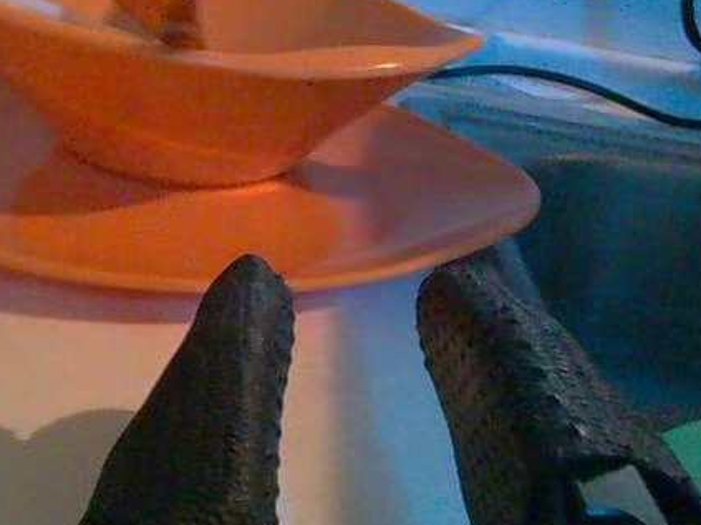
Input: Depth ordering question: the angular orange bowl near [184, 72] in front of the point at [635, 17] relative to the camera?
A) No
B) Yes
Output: B
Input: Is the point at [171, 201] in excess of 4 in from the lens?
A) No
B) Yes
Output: B
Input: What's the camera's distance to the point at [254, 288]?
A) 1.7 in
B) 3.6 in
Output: B
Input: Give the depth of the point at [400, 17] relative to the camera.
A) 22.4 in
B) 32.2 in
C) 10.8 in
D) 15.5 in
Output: C
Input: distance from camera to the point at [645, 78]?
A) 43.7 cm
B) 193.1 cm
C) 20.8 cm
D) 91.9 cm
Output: A
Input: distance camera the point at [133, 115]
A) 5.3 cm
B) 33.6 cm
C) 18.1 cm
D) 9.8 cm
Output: C
